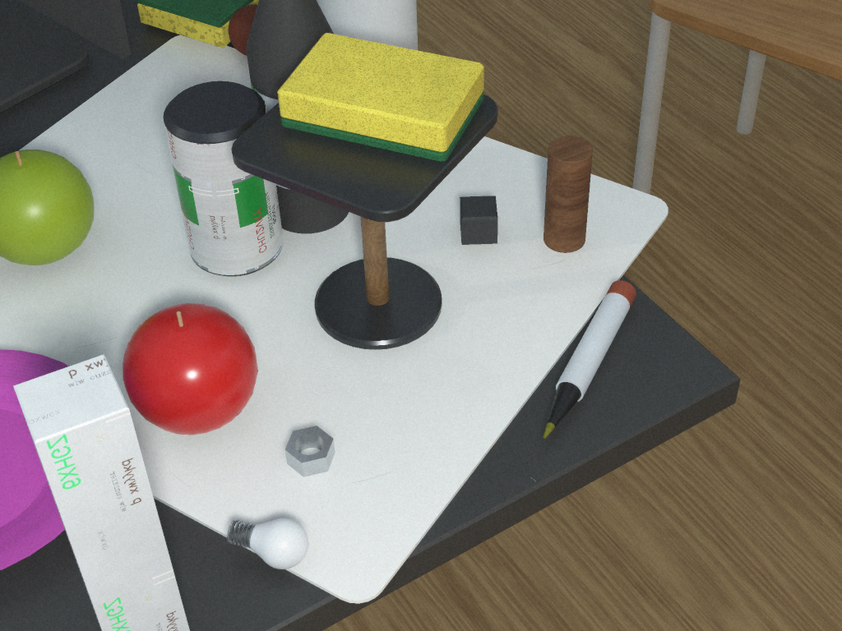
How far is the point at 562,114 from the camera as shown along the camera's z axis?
2.398 meters

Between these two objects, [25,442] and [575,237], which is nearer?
[25,442]

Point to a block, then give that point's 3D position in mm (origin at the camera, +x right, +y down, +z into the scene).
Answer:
[478, 220], at (40, -66, 909)

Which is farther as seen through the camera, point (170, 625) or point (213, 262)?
point (213, 262)

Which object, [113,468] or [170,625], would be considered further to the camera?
[170,625]

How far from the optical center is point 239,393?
2.546 feet

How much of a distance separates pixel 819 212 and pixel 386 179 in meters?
1.596

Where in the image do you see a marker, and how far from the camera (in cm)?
(590, 351), 82.7 cm

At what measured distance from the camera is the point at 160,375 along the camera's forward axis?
0.757 m

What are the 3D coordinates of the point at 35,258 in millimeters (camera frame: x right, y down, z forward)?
(-262, -39, 891)

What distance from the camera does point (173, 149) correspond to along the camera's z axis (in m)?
0.841

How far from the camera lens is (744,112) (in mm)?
2312

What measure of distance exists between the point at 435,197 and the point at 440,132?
22.7cm

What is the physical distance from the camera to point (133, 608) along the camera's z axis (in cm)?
66.2

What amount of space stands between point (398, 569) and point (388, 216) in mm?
198

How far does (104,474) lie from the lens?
0.590m

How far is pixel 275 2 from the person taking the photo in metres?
0.824

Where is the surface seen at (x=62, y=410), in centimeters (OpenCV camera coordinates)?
(-15.6, 4.1, 57.1)

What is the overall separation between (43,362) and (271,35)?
25.3 cm
